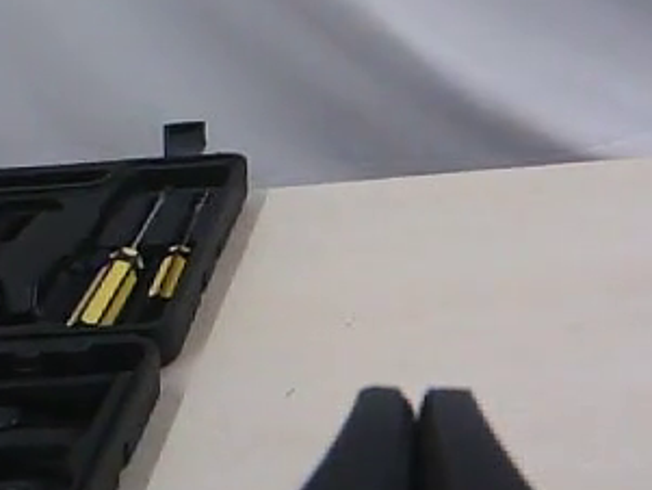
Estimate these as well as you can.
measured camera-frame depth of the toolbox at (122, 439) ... 45.8 centimetres.
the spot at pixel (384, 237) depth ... 64.7 centimetres.
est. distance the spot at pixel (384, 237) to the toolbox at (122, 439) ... 24.0 centimetres.
